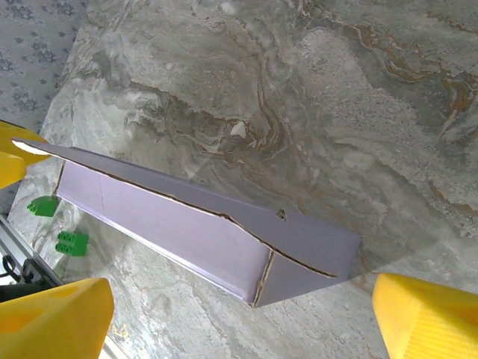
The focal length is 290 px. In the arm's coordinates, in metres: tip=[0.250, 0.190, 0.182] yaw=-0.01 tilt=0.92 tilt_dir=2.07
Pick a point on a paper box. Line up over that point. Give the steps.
Paper box: pixel (267, 256)
Spot straight below the gripper: (359, 281)
Offset right in the image ≈ -0.004 m
Offset up in the image ≈ 0.013 m
Image right, in the arm's axes = (cos(yaw), sin(yaw)) = (cos(-0.01), sin(-0.01)) = (1.000, -0.010)
Image up, in the arm's axes = (-sin(yaw), cos(yaw)) = (0.010, 1.000)
Move = offset right * image right + offset up * image up = -0.004 * (1.000, -0.010) + 0.013 * (0.010, 1.000) = (-0.004, 0.013) m
Target = tip + move = (0.250, 0.190) + (-0.004, 0.013) = (0.246, 0.203) m
Distance to move = sqrt((-0.004)^2 + 0.013^2) = 0.014 m
Already lined up (within 0.02 m)? 0.014 < 0.02, so yes
